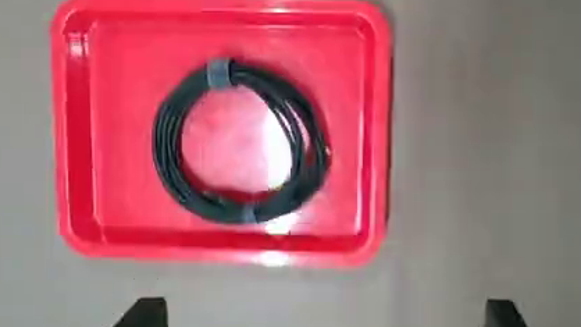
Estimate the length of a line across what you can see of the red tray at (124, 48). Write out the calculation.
Actual size ≈ 33.7 cm
Edges: (55, 125), (388, 133)
Size in the image = √((388 − 55)² + (133 − 125)²) = 333 px
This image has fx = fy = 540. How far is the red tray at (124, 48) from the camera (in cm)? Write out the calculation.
Depth = focal length × actual size ÷ size in the image = 540 × 33.7 ÷ 333 = 54.6 cm
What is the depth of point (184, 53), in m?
0.557
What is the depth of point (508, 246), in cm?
56.9
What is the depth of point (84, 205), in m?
0.565
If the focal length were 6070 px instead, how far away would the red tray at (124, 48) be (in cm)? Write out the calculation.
Depth = focal length × actual size ÷ size in the image = 6070 × 33.7 ÷ 333 = 614.3 cm
